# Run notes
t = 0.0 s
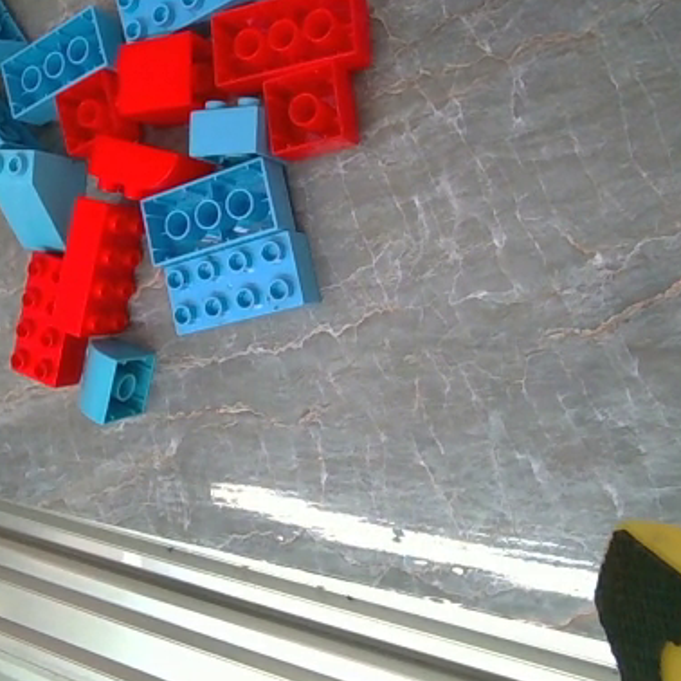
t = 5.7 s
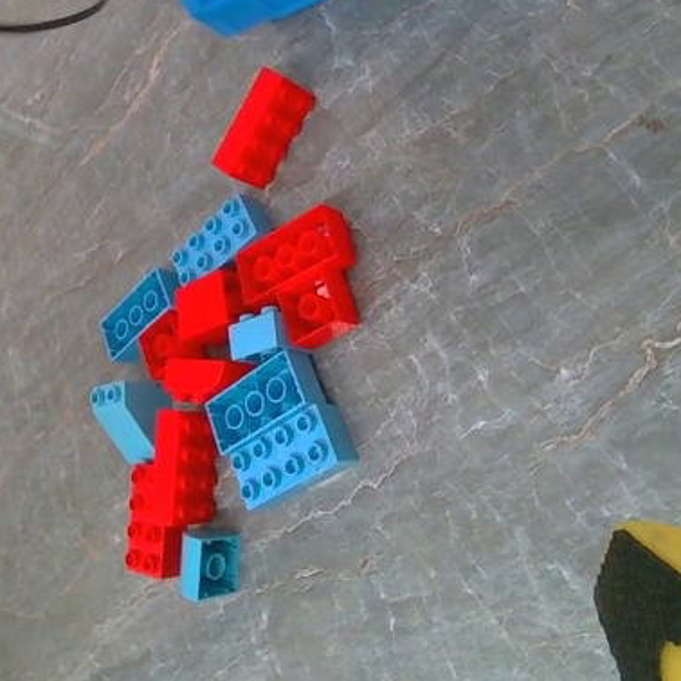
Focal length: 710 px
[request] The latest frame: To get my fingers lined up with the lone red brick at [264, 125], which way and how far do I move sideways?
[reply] That's 9 millimetres right.
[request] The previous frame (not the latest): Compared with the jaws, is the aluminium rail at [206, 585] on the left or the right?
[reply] The answer is left.
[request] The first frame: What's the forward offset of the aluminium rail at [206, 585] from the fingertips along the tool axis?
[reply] 170 millimetres forward.
